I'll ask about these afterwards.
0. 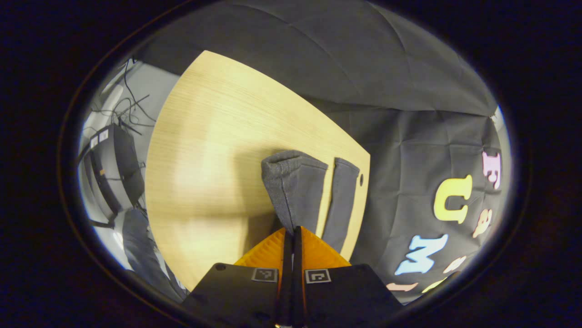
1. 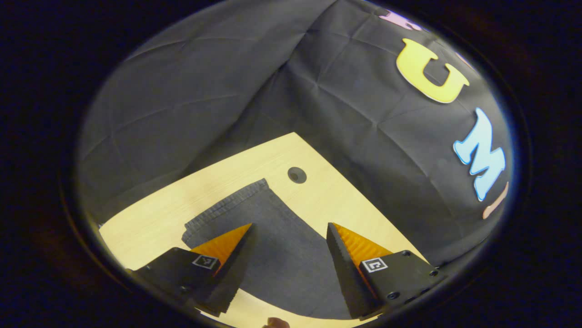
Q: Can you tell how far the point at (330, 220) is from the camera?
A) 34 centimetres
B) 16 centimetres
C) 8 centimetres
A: A
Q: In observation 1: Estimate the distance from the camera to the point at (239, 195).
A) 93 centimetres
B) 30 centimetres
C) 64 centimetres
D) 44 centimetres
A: B
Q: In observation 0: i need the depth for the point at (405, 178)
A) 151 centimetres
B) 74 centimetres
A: B
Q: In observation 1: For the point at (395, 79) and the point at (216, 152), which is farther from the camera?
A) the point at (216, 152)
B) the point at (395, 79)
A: A
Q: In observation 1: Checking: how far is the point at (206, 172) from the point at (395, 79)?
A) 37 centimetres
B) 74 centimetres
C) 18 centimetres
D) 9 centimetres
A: B
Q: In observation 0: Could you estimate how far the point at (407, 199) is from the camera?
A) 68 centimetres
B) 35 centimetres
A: A
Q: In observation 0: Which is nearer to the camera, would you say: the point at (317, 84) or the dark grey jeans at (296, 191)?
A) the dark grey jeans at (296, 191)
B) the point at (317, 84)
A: A
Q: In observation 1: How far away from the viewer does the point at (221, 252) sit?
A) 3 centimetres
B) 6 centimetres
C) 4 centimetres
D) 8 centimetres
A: D
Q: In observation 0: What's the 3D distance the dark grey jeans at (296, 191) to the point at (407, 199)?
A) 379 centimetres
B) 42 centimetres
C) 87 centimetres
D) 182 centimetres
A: C
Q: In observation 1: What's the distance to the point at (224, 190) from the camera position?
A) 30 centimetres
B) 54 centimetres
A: A
